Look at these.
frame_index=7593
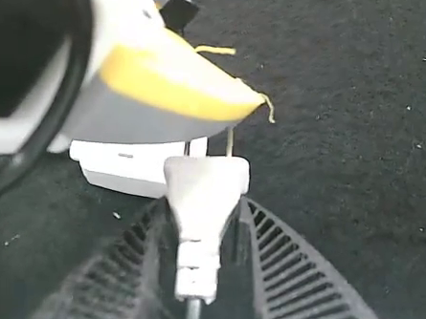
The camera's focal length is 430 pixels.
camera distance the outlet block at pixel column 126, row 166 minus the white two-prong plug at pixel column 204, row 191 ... 58 millimeters
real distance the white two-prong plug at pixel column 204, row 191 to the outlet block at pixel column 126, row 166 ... 67 millimeters
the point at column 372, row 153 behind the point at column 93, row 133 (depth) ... 128 millimeters
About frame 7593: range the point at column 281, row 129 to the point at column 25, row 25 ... 158 millimeters
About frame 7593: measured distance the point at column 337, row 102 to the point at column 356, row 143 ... 25 millimeters
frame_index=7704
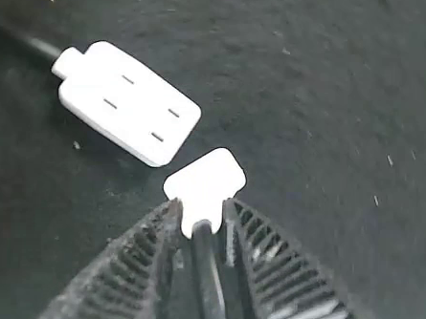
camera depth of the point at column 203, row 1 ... 199 millimeters
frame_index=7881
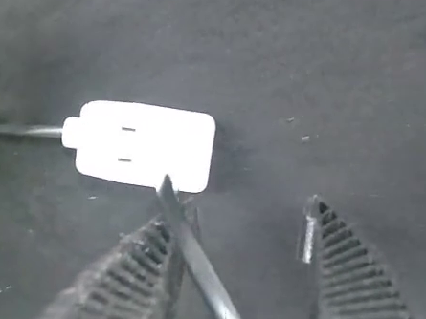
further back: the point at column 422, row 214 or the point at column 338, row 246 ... The point at column 422, row 214
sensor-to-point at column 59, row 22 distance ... 169 millimeters
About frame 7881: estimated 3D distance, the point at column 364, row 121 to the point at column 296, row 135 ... 30 millimeters
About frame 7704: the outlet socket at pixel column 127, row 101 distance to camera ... 170 millimeters
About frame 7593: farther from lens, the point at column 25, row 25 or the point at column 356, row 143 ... The point at column 356, row 143
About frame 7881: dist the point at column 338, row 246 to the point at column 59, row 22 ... 132 millimeters
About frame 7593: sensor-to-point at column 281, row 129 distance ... 216 millimeters
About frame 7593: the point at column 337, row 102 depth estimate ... 227 millimeters
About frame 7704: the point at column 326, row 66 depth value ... 220 millimeters
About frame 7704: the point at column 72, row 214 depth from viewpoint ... 181 millimeters
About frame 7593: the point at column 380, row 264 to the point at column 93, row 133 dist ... 151 millimeters
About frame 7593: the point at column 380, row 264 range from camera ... 190 millimeters
